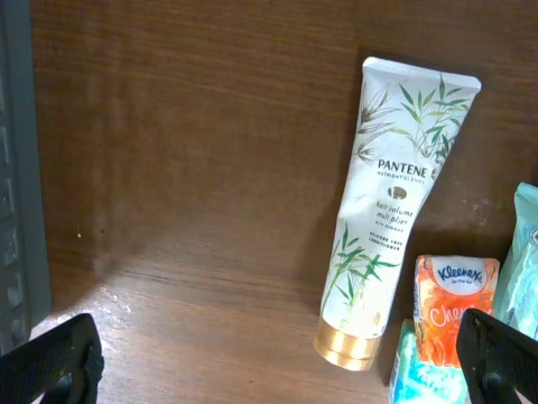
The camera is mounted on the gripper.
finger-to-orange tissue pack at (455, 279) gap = 19.7 centimetres
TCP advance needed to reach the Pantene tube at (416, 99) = 16.9 centimetres
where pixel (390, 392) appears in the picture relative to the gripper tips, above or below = below
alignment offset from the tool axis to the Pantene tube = 8.8 centimetres right, 2.9 centimetres up
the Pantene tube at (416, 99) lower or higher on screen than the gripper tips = higher
